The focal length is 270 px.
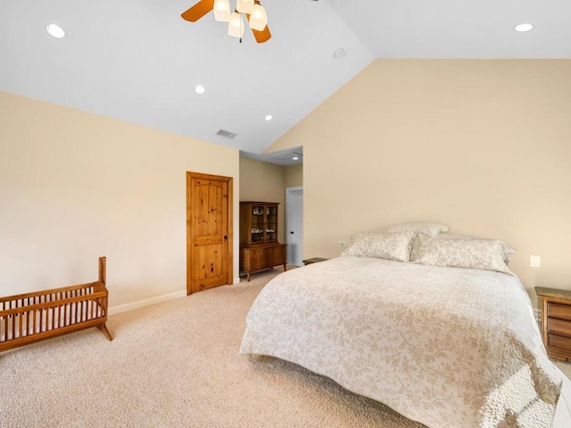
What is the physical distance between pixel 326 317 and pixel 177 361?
1.39 m

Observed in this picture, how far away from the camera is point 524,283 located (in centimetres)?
293

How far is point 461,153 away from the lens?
10.7ft

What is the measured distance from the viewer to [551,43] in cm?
254

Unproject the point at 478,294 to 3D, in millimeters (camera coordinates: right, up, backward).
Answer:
(1267, -534, -1816)

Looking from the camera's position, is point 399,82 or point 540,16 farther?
point 399,82

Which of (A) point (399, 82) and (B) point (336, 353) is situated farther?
(A) point (399, 82)

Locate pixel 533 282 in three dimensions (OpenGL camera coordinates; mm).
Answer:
(2580, -718, -2886)

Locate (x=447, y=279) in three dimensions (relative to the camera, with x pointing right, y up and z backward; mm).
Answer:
(1296, -527, -2198)

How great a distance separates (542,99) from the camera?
9.34 ft

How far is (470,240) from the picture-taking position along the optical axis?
281 centimetres

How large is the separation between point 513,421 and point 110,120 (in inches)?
171

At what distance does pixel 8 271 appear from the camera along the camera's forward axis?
2.60 metres

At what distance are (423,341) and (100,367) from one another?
8.00ft

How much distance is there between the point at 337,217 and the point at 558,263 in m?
2.45

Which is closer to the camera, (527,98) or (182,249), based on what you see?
(527,98)

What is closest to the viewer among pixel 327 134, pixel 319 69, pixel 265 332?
pixel 265 332

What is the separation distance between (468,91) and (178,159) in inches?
153

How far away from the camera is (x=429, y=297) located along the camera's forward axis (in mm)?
1745

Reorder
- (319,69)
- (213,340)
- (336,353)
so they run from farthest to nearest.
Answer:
(319,69)
(213,340)
(336,353)

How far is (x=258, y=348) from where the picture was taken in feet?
7.16

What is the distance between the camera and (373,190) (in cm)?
388

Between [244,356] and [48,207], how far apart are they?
2582mm
